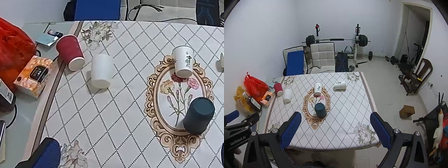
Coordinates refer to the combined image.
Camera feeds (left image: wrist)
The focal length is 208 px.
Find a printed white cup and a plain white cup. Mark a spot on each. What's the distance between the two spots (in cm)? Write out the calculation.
Printed white cup: pixel (184, 61), depth ≈ 62.9 cm
Plain white cup: pixel (101, 71), depth ≈ 61.4 cm
Difference across the image ≈ 25.3 cm
Depth difference = 62.9 - 61.4 = 1.5 cm
Straight-line distance = √(difference across the image² + depth difference²) = √(25.3² + 1.5²) = 25.3 cm
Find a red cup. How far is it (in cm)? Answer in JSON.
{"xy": [70, 52], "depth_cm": 65.9}
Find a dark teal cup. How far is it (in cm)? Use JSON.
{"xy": [199, 114], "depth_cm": 47.3}
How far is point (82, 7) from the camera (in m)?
1.223
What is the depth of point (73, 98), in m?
0.629
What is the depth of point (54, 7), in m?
1.168
